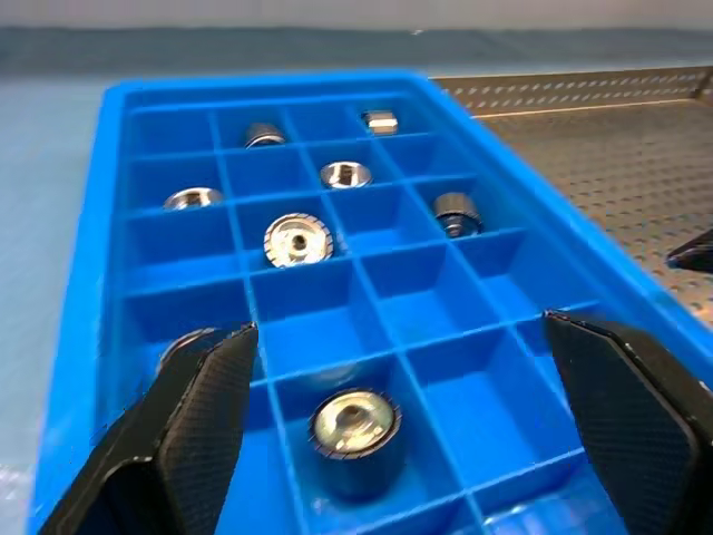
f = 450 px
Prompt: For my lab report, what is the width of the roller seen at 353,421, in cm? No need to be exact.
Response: 3

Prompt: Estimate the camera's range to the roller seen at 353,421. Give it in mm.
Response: 161

